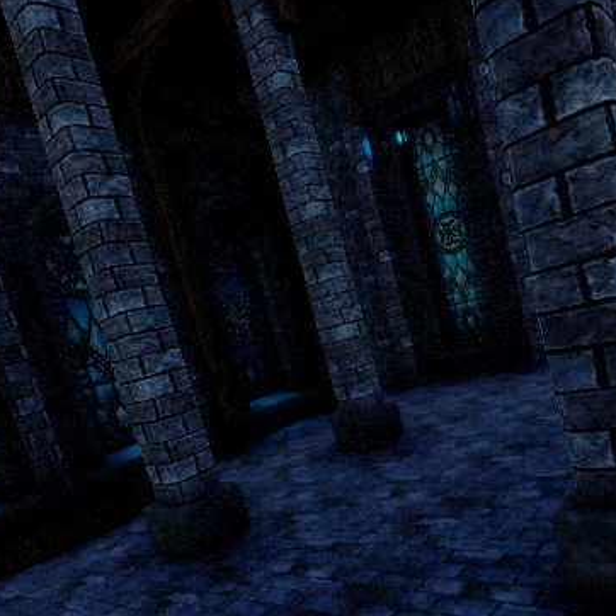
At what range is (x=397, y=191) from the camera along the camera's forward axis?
12237mm

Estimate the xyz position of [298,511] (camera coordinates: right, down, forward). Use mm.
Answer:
(-94, 2133, 5397)

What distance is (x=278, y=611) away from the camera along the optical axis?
3383mm

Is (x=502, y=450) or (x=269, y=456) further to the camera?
(x=269, y=456)

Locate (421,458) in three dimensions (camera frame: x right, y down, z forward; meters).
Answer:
(1.33, 1.79, 6.13)

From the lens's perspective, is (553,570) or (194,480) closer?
(553,570)

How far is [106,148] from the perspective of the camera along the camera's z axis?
5.30 meters

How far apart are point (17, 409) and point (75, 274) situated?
8.25ft

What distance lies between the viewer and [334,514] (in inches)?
197

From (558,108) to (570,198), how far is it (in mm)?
389

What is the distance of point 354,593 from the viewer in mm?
3357

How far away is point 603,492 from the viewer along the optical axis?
8.35ft

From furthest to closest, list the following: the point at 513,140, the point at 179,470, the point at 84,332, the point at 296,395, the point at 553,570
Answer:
the point at 296,395 → the point at 84,332 → the point at 179,470 → the point at 553,570 → the point at 513,140

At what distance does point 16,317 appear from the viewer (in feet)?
26.0

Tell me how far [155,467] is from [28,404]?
355cm

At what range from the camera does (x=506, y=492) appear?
14.4ft

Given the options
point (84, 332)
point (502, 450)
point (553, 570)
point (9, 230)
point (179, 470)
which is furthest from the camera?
point (84, 332)

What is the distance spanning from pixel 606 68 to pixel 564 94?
18cm

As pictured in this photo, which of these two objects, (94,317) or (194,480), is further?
(94,317)

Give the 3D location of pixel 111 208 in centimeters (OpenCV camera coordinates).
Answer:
(-174, -83, 518)

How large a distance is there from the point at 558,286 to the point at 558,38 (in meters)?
1.05

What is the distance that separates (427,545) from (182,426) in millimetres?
2525

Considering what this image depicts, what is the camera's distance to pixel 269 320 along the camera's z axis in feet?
38.9
